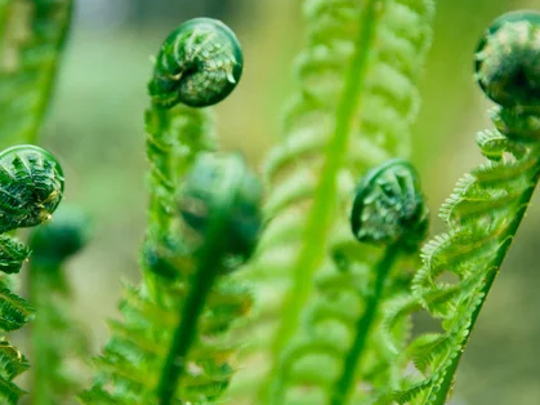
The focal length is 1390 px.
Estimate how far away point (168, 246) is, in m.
0.372
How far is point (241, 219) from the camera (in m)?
0.347
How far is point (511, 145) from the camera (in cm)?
39.1
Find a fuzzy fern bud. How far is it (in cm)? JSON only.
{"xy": [223, 200], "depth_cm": 34.6}
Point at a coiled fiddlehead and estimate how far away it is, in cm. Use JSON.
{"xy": [491, 190], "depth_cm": 39.8}
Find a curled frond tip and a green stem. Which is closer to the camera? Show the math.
Curled frond tip: at (197, 65), depth ~ 39.5 cm
Green stem: at (330, 178), depth ~ 51.0 cm
Depths: 39.5 < 51.0
Closer to the camera: curled frond tip
